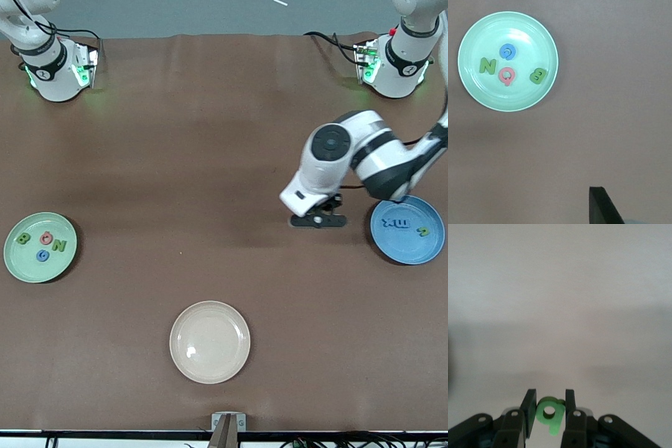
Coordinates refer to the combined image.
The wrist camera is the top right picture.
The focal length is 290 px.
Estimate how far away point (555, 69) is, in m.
0.573
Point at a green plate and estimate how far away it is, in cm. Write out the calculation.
Location: (506, 99)
Endpoints: (458, 61), (558, 61)
Apparent size = 558 - 458 = 100 px
Actual size ≈ 19.9 cm
Depth = focal length × actual size / apparent size = 290 × 19.9 / 100 = 57.7 cm
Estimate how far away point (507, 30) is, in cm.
58.2
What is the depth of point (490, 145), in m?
0.624
